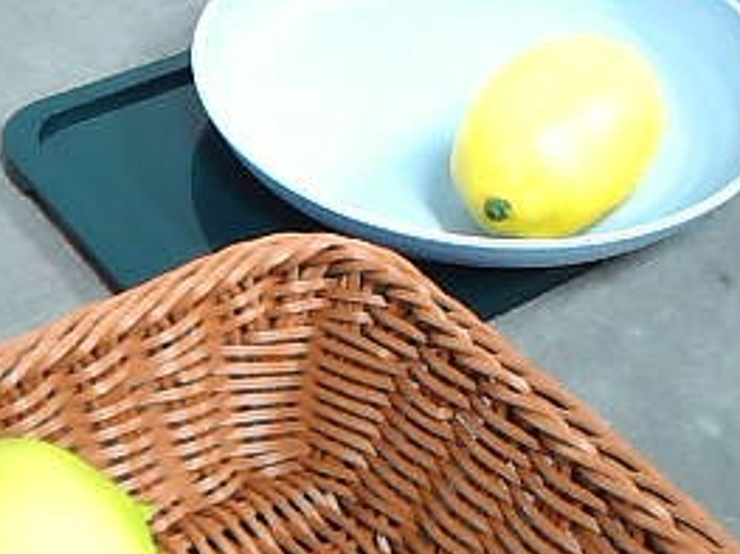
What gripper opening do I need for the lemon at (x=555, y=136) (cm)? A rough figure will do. Around 7 cm.
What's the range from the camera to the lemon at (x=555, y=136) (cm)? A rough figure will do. Around 39 cm.
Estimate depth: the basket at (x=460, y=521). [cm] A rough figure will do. Around 31 cm.
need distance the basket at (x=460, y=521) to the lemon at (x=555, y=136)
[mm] Around 139 mm.
